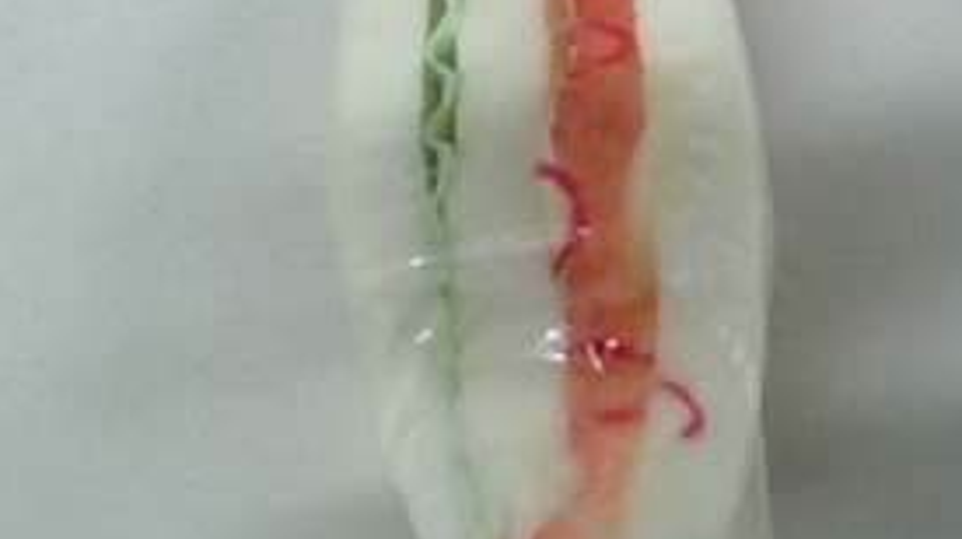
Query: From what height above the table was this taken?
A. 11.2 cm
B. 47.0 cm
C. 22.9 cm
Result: C
